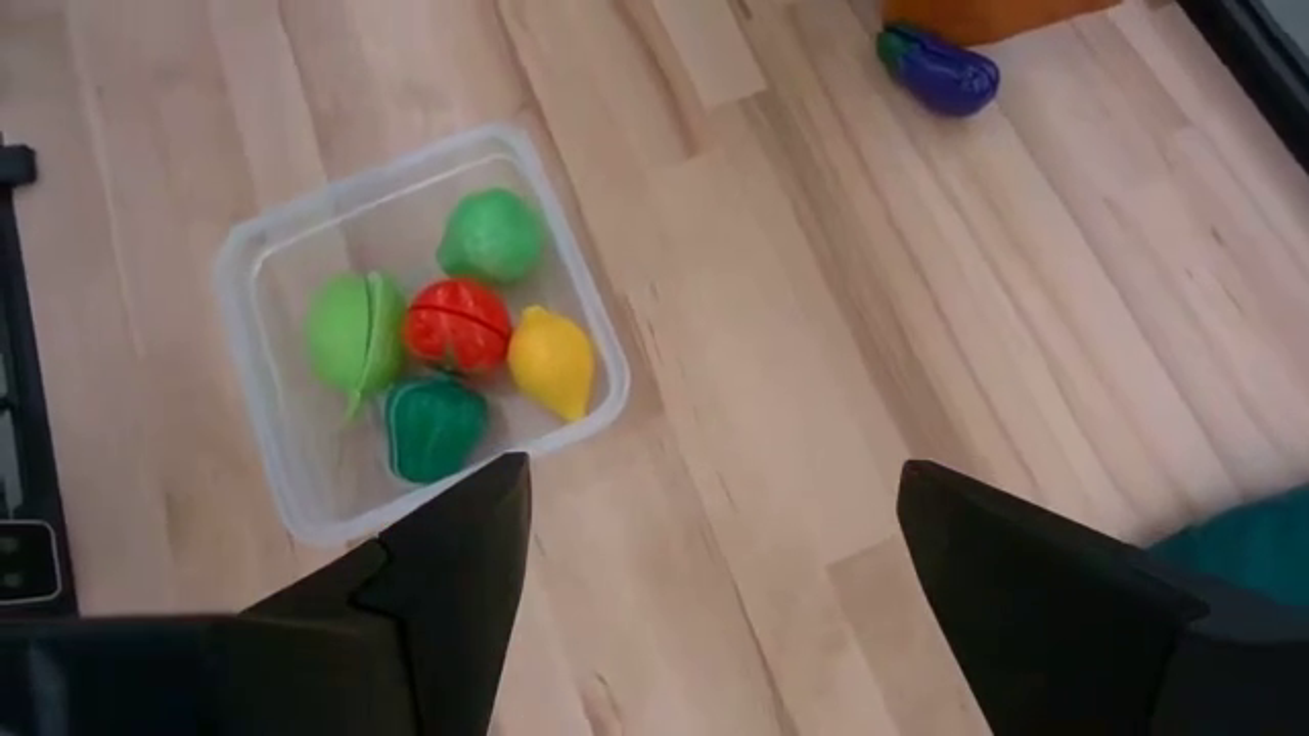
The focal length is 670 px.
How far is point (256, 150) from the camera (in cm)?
42.2
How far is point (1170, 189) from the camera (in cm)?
37.9
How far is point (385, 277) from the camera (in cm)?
35.3
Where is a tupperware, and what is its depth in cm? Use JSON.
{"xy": [328, 461], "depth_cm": 36.8}
